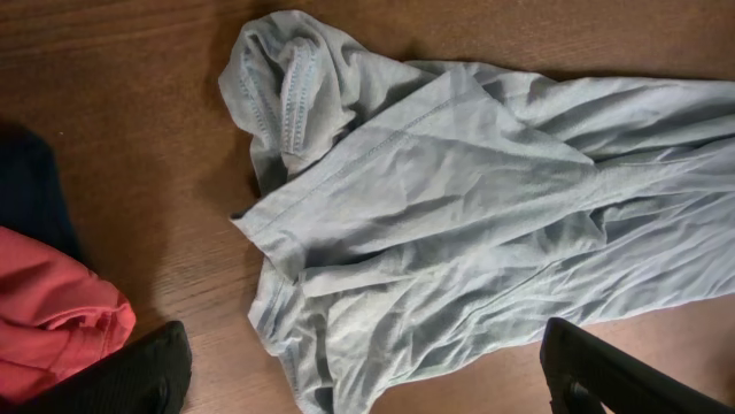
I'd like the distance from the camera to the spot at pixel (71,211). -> Approximately 0.21 m.
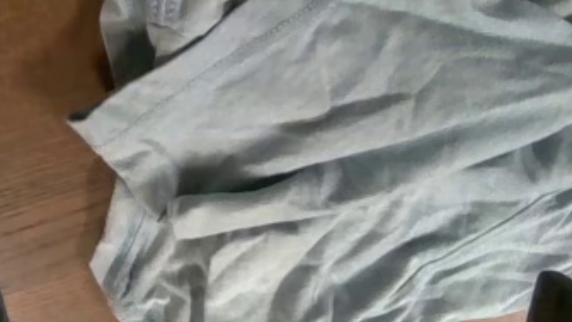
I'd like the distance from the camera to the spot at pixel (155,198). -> Approximately 0.25 m.
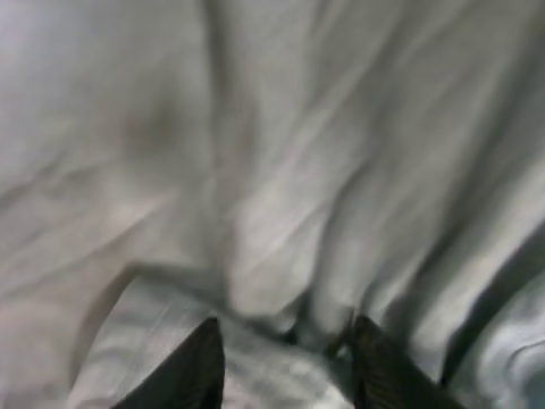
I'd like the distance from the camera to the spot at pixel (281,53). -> Approximately 0.08 m.
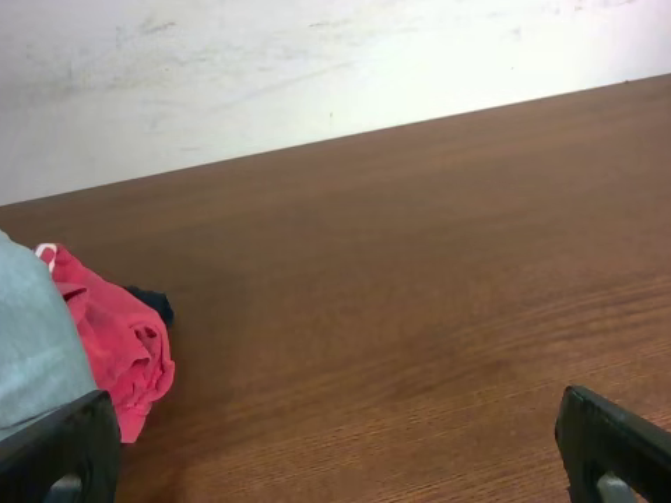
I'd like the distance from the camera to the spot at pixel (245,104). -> Approximately 0.58 m.
